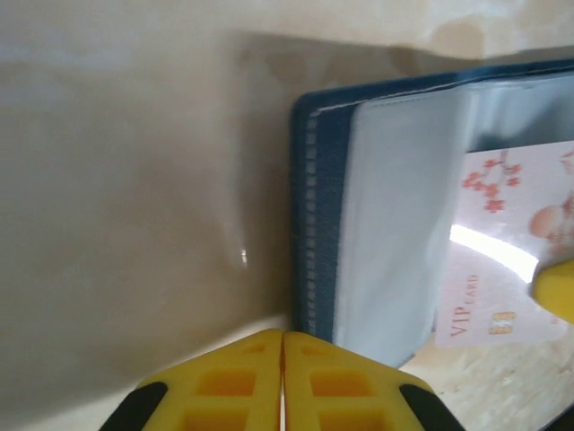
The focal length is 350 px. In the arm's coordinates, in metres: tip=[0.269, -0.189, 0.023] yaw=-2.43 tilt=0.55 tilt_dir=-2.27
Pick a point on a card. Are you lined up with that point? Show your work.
Card: at (513, 226)
Going straight down, the gripper lands at: (263, 323)
Gap right in the picture ≈ 0.090 m
Gap up in the picture ≈ 0.019 m
Picture right, in the arm's axes = (cos(yaw), sin(yaw)) = (cos(-2.43), sin(-2.43)) = (-0.757, -0.653)
Picture up, in the arm's axes = (-sin(yaw), cos(yaw)) = (0.653, -0.757)
Move = gap right × picture right + gap up × picture up = 0.090 × (-0.757, -0.653) + 0.019 × (0.653, -0.757) = (-0.056, -0.073) m
New position = tip + move = (0.269, -0.189) + (-0.056, -0.073) = (0.213, -0.262) m
Length of the move = √((-0.056)² + (-0.073)²) = 0.092 m
Lined up (within 0.02 m)? 0.092 ≥ 0.02, so no
